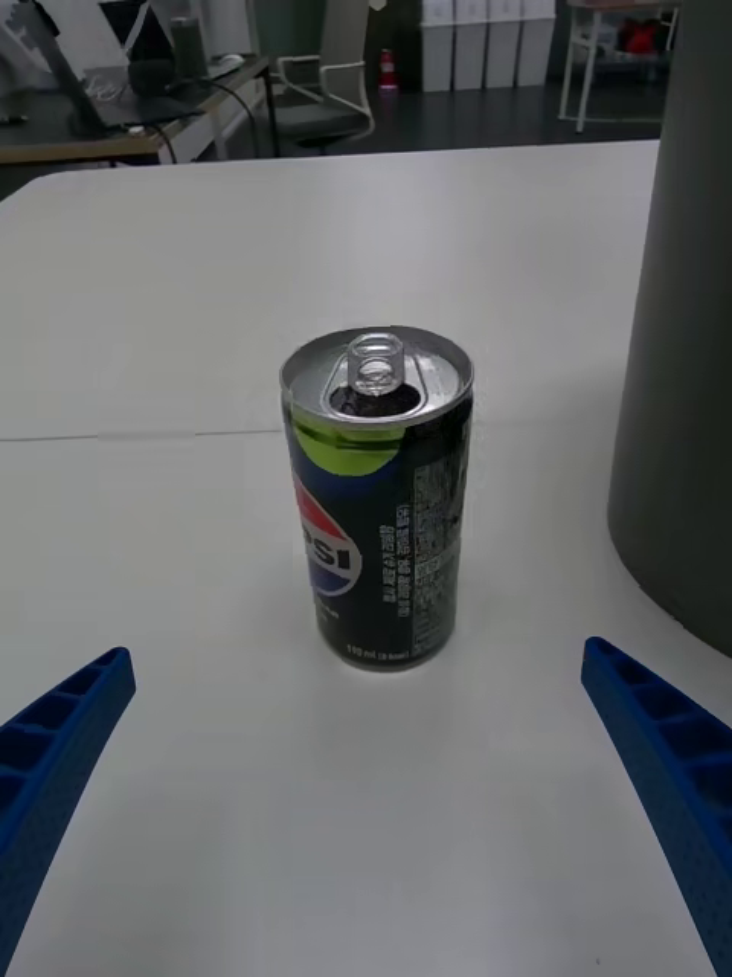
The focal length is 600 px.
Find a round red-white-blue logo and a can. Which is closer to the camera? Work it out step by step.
Round red-white-blue logo: pixel (334, 561), depth ≈ 17.9 cm
Can: pixel (380, 449), depth ≈ 14.9 cm
Comparison: 14.9 < 17.9
Closer: can
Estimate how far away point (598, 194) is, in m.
0.560
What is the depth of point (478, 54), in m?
4.041
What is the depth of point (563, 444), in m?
0.292
